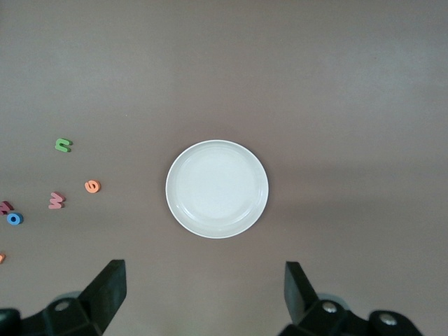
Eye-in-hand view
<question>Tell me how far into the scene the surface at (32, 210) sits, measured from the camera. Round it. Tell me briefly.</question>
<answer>Roughly 55 cm from the viewpoint.</answer>
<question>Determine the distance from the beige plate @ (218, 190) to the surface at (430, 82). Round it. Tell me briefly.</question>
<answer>roughly 46 cm</answer>
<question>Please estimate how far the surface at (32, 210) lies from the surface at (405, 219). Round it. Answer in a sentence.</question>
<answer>The distance is about 77 cm.</answer>
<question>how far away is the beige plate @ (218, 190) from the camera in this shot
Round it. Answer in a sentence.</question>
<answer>That's 54 cm.</answer>
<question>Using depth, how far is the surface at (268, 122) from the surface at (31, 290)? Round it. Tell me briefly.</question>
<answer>About 62 cm apart.</answer>
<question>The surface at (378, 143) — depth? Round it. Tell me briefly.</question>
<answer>Roughly 53 cm.</answer>
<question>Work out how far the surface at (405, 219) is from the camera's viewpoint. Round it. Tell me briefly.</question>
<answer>Roughly 57 cm from the viewpoint.</answer>
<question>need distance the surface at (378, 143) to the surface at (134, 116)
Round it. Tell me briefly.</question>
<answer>Best guess: 48 cm.</answer>
